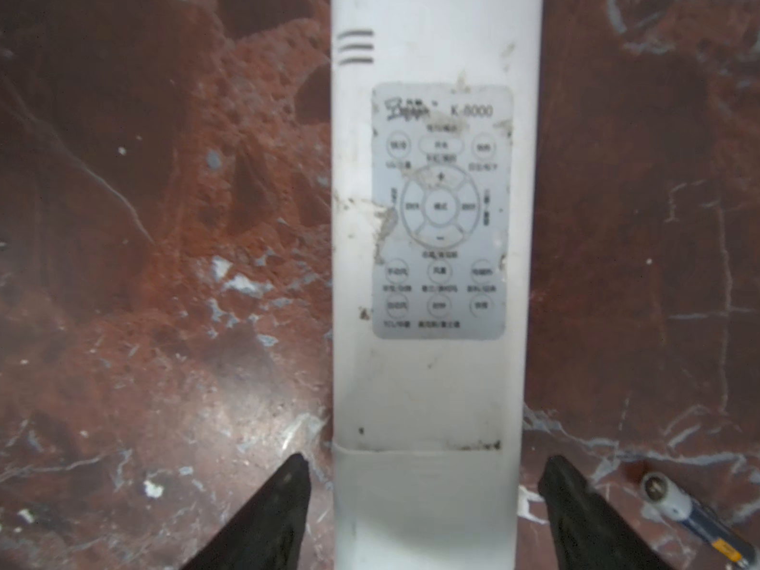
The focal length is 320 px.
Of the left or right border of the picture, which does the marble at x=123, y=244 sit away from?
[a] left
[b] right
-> [b]
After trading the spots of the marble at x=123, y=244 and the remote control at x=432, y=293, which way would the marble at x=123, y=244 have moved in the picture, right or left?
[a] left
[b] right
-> [b]
